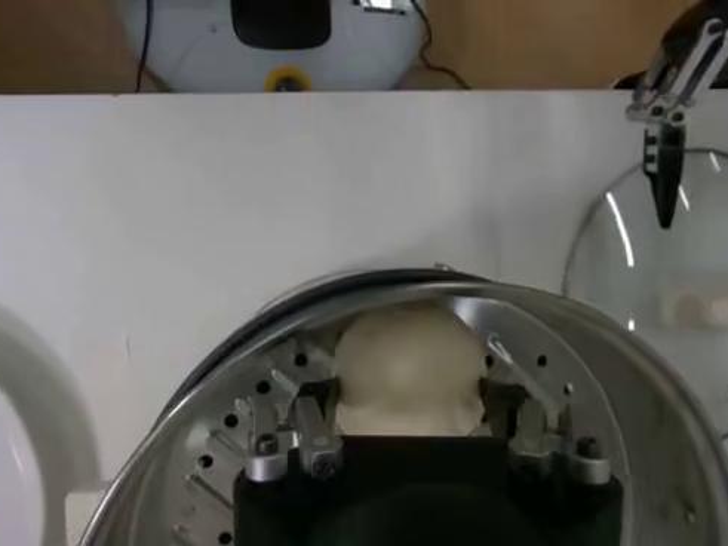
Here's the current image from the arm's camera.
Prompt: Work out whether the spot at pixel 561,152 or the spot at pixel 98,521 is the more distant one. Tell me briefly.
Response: The farther one is the spot at pixel 561,152.

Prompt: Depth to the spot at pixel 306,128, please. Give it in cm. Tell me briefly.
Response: I'd estimate 38.8 centimetres.

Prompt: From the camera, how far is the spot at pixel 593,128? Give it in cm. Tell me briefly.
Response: The spot at pixel 593,128 sits about 43.3 centimetres away.

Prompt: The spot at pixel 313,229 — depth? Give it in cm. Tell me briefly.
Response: It's 39.1 centimetres away.

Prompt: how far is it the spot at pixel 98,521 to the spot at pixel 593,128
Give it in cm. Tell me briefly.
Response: I'd say 45.8 centimetres.

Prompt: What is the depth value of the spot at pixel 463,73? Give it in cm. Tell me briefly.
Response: It's 111.1 centimetres away.

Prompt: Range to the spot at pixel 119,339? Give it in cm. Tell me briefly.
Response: I'd estimate 36.9 centimetres.

